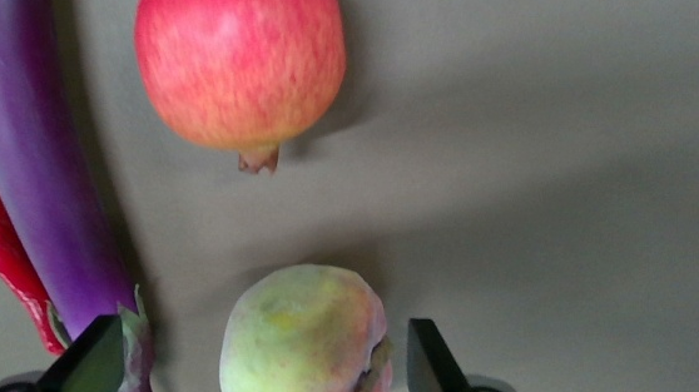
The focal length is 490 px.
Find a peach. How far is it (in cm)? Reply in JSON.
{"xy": [305, 358], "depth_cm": 17.6}
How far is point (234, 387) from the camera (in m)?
0.19
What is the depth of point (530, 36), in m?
0.20
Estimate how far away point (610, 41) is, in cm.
19.5
